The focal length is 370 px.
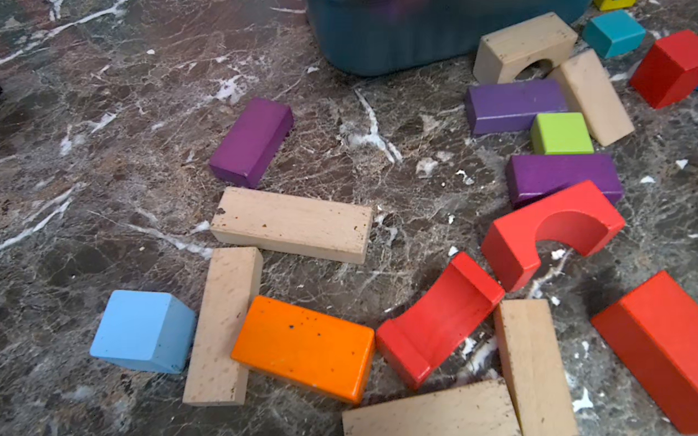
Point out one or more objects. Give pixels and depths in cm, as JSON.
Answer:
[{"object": "table", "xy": [122, 191], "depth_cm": 25.6}]

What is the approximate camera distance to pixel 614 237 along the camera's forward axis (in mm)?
205

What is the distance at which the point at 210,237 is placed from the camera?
0.231 metres

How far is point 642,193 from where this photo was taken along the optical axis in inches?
8.53

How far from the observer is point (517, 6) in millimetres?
263

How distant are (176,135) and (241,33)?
108 millimetres

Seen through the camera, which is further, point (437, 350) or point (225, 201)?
point (225, 201)

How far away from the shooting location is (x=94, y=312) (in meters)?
0.214

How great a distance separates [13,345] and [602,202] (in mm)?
318

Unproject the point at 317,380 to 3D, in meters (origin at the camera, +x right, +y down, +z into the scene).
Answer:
(-0.013, 0.065, 0.155)

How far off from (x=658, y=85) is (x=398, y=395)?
0.257 meters

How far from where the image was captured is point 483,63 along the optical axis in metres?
0.261

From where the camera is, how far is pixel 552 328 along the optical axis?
0.169 m

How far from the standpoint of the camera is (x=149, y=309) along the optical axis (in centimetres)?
17.9

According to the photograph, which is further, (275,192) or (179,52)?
(179,52)

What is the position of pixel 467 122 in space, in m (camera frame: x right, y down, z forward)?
(0.083, -0.061, 0.258)

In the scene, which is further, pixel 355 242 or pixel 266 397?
pixel 355 242

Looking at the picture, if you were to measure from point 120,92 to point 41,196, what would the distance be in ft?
0.304
